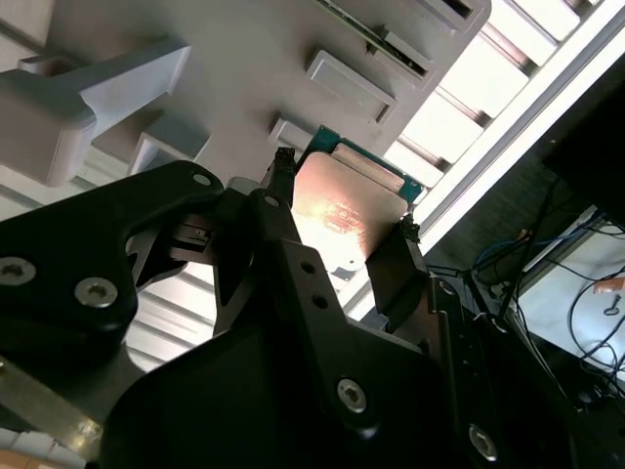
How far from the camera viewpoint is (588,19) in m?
0.23

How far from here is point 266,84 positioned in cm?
24.5

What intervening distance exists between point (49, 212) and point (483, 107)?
0.26 m

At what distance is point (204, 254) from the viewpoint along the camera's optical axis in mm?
111

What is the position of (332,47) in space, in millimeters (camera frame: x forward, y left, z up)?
(233, -13, 112)

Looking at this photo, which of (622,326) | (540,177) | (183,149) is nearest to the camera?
(183,149)

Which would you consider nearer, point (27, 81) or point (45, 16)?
point (27, 81)

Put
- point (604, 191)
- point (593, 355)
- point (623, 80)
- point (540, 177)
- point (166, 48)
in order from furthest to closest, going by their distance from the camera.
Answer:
point (593, 355) → point (540, 177) → point (623, 80) → point (604, 191) → point (166, 48)

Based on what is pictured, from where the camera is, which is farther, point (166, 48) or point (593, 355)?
point (593, 355)

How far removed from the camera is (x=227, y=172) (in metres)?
0.28

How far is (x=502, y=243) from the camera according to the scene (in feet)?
4.32

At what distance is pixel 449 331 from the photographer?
3.62 inches

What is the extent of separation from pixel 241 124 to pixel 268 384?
0.22 metres

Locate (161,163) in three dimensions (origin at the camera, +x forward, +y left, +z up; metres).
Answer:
(0.270, 0.104, 0.048)

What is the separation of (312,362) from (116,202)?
0.180ft

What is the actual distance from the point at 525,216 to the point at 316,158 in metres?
1.35

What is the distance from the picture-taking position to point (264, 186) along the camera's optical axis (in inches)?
5.00

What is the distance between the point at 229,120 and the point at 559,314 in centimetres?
143.2

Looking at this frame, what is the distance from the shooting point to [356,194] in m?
0.14

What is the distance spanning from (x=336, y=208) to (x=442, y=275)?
4.111 ft

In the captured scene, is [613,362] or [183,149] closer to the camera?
[183,149]

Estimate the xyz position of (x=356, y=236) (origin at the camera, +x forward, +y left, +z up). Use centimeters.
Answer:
(15.4, -1.8, -0.2)

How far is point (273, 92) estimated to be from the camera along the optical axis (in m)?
0.25
